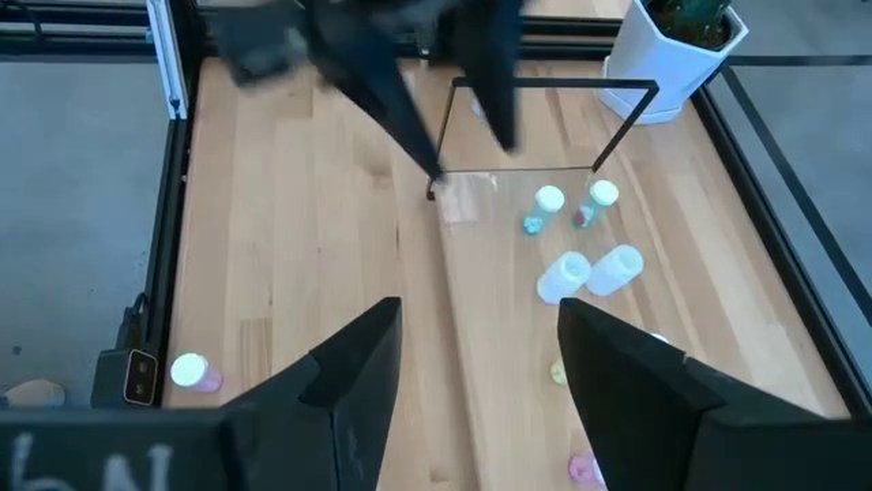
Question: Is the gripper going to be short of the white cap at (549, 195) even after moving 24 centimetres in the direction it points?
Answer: yes

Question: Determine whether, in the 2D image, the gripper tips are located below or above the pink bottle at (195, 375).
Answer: In the 2D image, the gripper tips are above the pink bottle at (195, 375).

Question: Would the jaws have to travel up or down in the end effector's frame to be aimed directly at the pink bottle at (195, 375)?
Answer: Shift down.

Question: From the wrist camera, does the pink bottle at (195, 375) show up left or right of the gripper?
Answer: Should be left.

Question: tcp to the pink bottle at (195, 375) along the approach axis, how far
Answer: Close to 20.4 centimetres.

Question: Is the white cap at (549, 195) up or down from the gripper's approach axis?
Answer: The gripper should go down.

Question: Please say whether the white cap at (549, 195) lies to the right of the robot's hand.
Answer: yes

